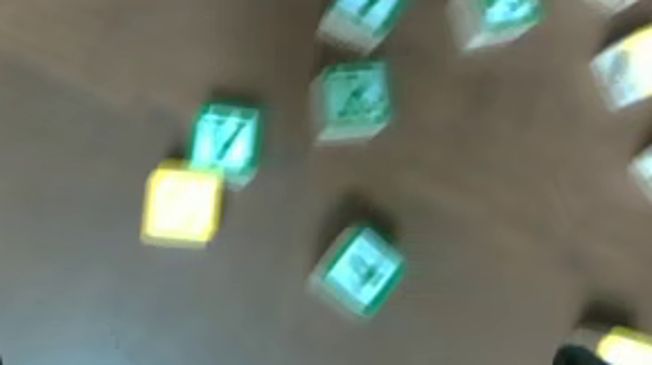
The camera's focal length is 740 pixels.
Looking through the camera, which side of the yellow-faced cube @ <186, 192> does the green-framed cube @ <350, 98> sit on, left or right? Answer: right
Rotate this picture by 180°. Which side is the green-framed cube @ <350, 98> on relative to the yellow-faced cube @ <186, 192>, left or right? Answer: left
If the items were numbered upward starting from the bottom of the picture, which of the yellow-faced cube @ <186, 192> or the green-framed cube @ <350, 98> gets the larger number? Answer: the green-framed cube
If the items were numbered upward starting from the bottom of the picture, which of the green-framed cube @ <350, 98> or the yellow-faced cube @ <186, 192> gets the larger number? Answer: the green-framed cube
